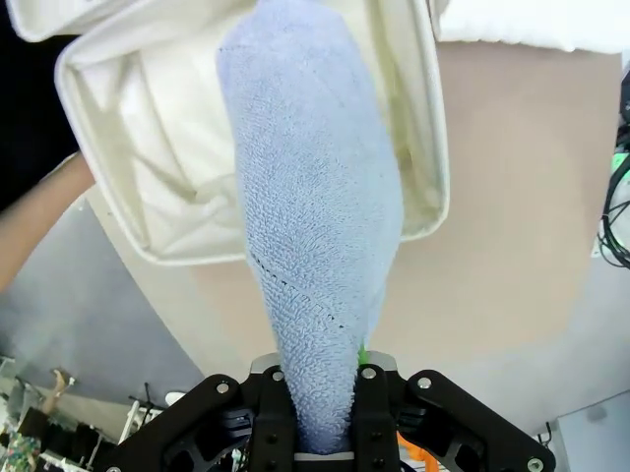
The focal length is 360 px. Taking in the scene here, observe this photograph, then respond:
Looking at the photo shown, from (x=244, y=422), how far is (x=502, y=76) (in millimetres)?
369

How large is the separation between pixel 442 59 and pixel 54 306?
2.813 meters

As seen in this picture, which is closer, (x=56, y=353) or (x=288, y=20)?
(x=288, y=20)

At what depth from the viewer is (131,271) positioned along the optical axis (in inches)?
69.88

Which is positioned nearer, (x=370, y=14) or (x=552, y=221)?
(x=370, y=14)

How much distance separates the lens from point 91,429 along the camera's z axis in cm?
353.5

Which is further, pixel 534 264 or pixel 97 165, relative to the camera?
pixel 534 264

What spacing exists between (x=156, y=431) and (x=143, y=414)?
136.58 inches

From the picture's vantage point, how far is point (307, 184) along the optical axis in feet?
0.435

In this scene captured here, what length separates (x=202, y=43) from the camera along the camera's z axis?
299 millimetres

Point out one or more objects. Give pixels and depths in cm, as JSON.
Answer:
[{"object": "blue towel", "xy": [315, 247], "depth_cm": 12.6}]

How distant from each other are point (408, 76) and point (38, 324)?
3320 millimetres

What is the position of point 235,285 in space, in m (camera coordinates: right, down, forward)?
(-0.112, 0.064, 0.499)

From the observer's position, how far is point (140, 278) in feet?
5.908

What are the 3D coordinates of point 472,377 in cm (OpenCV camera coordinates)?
(109.1, 94.2, 217.9)

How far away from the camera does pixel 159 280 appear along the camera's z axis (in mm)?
1792

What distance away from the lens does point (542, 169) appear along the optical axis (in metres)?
0.356

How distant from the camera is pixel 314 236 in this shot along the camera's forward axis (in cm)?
12.7
